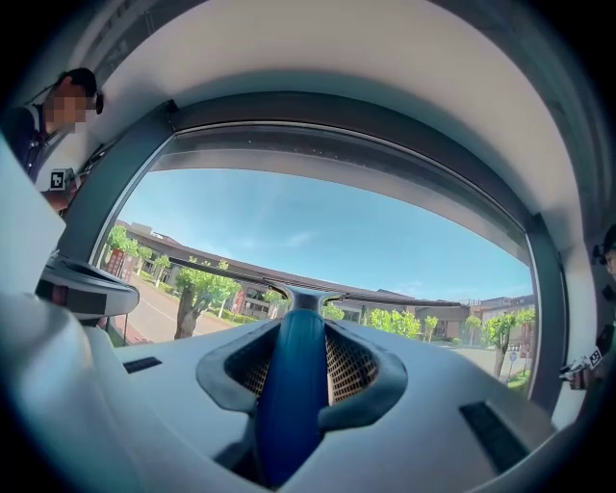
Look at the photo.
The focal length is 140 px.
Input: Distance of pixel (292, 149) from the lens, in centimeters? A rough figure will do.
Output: 43cm.
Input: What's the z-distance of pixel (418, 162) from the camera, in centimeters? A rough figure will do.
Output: 32cm.
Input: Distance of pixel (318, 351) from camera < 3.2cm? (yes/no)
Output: No.
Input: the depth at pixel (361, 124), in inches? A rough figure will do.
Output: 11in.
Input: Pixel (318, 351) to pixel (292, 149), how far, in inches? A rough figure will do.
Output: 21in.
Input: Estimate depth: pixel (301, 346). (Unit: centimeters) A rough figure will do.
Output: 7cm.
